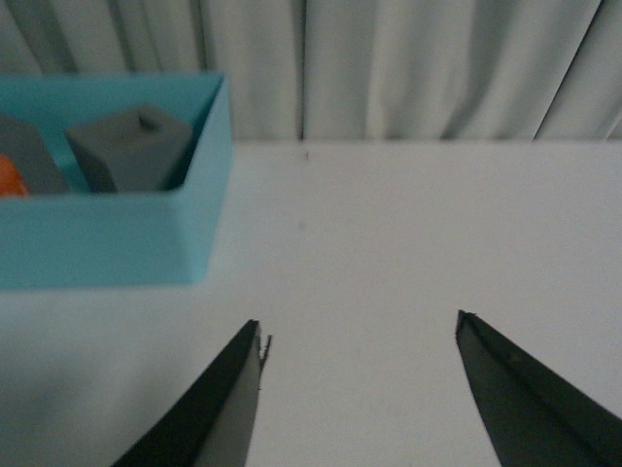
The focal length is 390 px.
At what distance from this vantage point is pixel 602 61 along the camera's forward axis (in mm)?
445

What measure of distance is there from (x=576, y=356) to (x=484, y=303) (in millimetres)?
76

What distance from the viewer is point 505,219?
424 mm

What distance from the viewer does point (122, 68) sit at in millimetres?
452

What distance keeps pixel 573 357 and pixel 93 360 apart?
369mm

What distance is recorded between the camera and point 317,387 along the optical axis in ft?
0.91

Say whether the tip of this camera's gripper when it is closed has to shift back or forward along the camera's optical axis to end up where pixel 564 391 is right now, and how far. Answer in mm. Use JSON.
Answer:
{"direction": "back", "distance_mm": 30}

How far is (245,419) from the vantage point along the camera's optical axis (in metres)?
0.08

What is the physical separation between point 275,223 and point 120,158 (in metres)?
0.16

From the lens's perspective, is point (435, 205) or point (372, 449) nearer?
point (372, 449)

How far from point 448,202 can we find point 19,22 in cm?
52.3

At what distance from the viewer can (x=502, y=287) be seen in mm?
351

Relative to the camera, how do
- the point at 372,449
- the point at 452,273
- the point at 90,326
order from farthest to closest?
the point at 452,273, the point at 90,326, the point at 372,449

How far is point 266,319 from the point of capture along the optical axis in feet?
1.06

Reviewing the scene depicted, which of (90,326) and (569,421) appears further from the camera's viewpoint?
(90,326)

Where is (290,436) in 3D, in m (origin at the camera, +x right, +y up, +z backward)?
(-0.014, -0.129, -0.252)

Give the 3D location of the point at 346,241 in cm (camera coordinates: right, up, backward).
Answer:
(3.6, -0.3, -39.6)

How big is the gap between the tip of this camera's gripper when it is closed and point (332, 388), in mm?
196

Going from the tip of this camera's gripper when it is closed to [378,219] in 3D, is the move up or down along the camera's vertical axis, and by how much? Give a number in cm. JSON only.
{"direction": "up", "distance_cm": 4.3}

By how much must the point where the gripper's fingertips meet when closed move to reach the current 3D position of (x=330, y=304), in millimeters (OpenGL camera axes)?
(9, -34, -235)

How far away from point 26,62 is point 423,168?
494 millimetres

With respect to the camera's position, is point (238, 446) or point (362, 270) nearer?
point (238, 446)

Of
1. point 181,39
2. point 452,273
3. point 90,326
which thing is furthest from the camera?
point 181,39

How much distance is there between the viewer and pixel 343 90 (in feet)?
1.54

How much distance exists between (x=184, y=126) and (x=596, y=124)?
52.0 centimetres

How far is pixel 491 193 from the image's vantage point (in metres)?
0.46

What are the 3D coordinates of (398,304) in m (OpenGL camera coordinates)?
(0.076, -0.057, -0.335)
